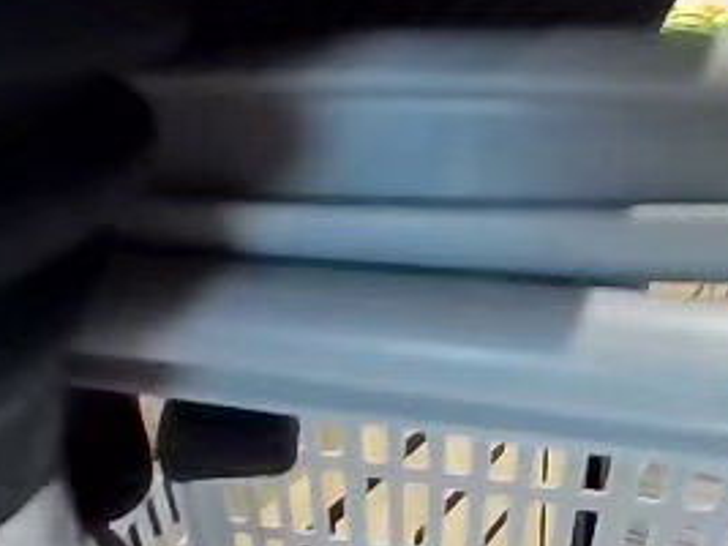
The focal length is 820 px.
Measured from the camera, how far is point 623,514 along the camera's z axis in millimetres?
276

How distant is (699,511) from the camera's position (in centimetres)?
26.9

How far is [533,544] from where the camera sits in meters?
0.29

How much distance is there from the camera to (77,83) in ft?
0.18

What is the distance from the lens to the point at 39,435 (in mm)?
66

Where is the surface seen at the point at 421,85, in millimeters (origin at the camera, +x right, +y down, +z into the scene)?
(4, -12, 61)

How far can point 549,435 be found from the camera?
6.6 centimetres

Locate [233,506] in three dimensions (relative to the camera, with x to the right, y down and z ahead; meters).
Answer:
(-0.050, 0.090, 0.309)

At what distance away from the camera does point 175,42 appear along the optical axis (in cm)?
6.0

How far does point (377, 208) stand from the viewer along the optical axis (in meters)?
0.07

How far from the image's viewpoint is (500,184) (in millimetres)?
64

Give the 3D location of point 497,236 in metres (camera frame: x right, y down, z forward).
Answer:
(0.009, -0.002, 0.064)
